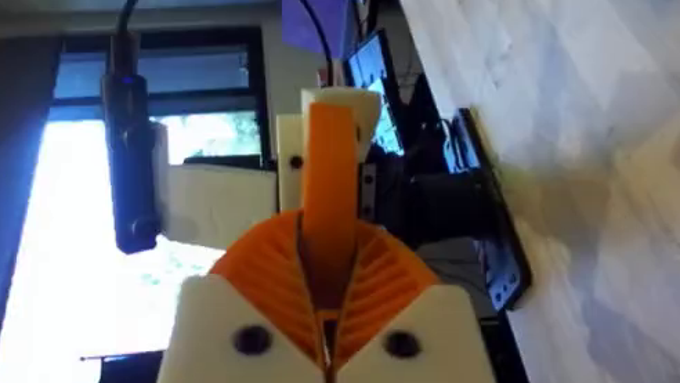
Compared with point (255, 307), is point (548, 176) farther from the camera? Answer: Yes.
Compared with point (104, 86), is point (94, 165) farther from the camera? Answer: Yes.
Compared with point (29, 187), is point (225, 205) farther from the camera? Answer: No.
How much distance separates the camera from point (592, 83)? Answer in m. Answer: ~0.319m.
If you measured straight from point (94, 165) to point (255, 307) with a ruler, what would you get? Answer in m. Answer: ~3.161m.
